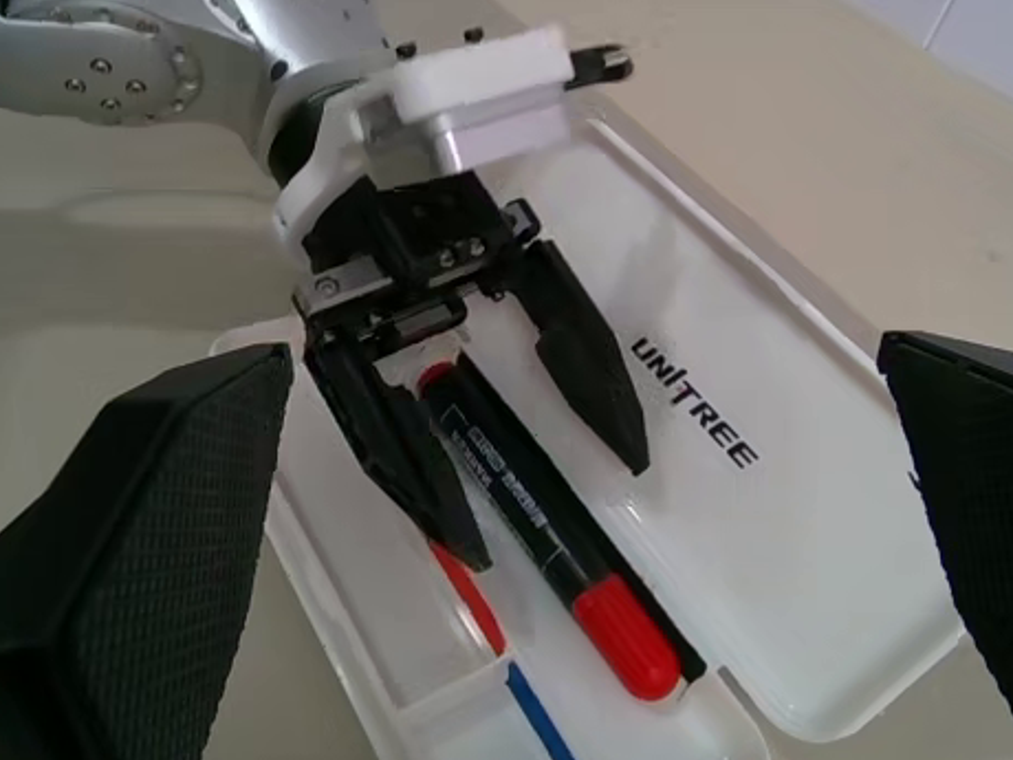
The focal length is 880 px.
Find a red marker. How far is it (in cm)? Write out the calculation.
Location: (507, 465)
Opposite edges: (434, 365), (672, 690)
Size in pixels = sqrt((672 - 434)^2 + (690 - 365)^2) = 403 px
Real size ≈ 12.8 cm
Distance from the camera = focal length * real size / size in pixels = 880 * 12.8 / 403 = 28.0 cm
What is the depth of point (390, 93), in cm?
20.2
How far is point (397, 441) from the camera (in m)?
0.25
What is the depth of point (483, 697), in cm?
24.0
